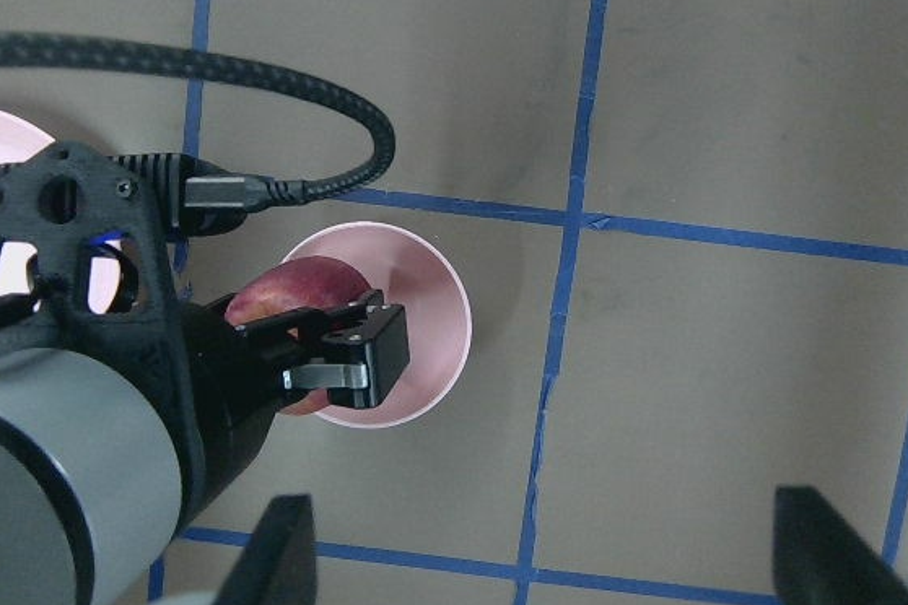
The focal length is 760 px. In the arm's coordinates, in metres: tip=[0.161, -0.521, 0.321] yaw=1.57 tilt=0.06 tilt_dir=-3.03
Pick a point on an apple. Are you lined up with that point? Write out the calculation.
Apple: at (311, 282)
Spot straight below the gripper: (511, 308)
Error right in the image ≈ -0.099 m
Error up in the image ≈ 0.030 m
Image right, in the arm's axes = (cos(yaw), sin(yaw)) = (cos(1.57), sin(1.57)) = (0.001, 1.000)
Image up, in the arm's axes = (-sin(yaw), cos(yaw)) = (-1.000, 0.001)
Move = error right × image right + error up × image up = -0.099 × (0.001, 1.000) + 0.030 × (-1.000, 0.001) = (-0.030, -0.099) m
Target = tip + move = (0.161, -0.521) + (-0.030, -0.099) = (0.131, -0.620) m
Length of the move = √((-0.030)² + (-0.099)²) = 0.103 m
Lined up (within 0.02 m)? 0.103 ≥ 0.02, so no
